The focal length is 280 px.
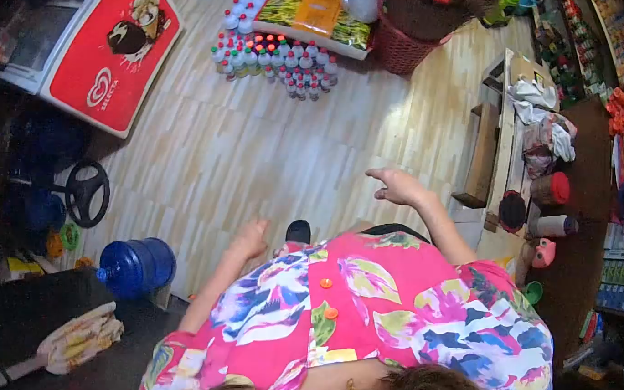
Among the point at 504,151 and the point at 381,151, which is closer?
the point at 504,151

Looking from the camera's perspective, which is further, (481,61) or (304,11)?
(481,61)

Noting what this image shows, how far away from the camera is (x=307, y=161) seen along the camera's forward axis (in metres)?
1.339

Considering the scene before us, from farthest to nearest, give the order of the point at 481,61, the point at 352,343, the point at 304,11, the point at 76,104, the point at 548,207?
the point at 481,61 > the point at 304,11 > the point at 548,207 > the point at 76,104 > the point at 352,343

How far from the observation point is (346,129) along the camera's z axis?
1.370 meters

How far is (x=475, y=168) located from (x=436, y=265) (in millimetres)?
1203

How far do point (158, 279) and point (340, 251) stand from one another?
46.10 inches

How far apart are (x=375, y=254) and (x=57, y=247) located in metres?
1.923

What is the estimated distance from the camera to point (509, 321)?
19.6 cm

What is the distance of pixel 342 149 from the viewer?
4.460 ft

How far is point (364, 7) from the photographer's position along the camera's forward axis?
1.095 metres

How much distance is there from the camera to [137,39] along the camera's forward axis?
3.286ft

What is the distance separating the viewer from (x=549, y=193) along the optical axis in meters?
0.931

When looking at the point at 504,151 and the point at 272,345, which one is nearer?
the point at 272,345

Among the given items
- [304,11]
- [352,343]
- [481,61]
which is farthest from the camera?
[481,61]

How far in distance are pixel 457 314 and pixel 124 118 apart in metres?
1.532

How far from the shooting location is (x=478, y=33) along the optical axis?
1.414 meters

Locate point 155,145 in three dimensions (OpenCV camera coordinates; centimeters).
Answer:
(-83.1, -26.0, 130.2)

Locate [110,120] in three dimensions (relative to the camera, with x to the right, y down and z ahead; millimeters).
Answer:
(-981, -355, 1070)

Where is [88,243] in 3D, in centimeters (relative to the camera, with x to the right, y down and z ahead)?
(-134.1, 31.0, 127.1)

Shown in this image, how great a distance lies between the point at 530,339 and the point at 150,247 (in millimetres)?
1314

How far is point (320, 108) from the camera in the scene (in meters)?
1.368

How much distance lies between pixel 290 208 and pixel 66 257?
57.61 inches
